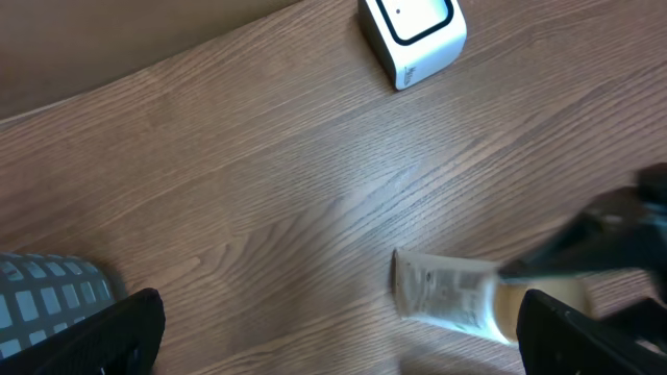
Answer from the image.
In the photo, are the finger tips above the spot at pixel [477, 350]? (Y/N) Y
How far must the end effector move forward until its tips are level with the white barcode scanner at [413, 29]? 32.5 cm
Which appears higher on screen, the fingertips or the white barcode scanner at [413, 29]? the white barcode scanner at [413, 29]
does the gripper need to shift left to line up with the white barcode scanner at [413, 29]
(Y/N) N
